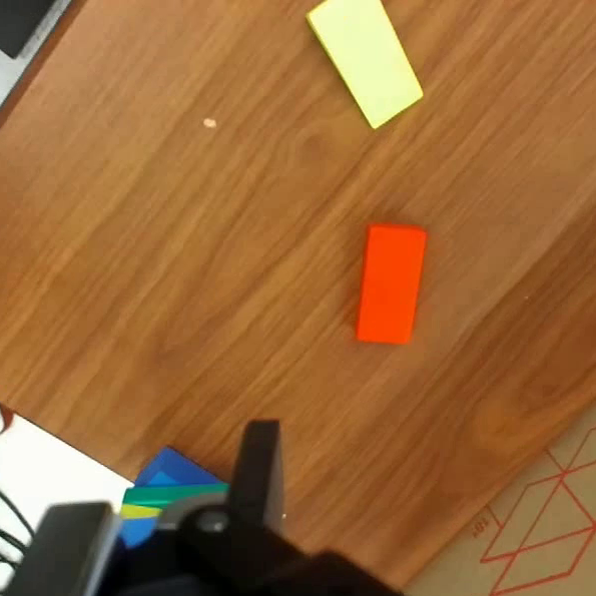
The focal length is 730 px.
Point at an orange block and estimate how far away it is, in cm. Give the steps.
Location: (397, 241)
Opposite edges: (383, 341), (398, 225)
Apparent size = √((398 − 383)² + (341 − 225)²) = 117 px
Physical size ≈ 6.3 cm
Depth = focal length × physical size / apparent size = 730 × 6.3 / 117 = 39.3 cm
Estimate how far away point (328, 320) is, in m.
0.399
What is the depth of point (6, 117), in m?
0.338
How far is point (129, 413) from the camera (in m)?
0.406
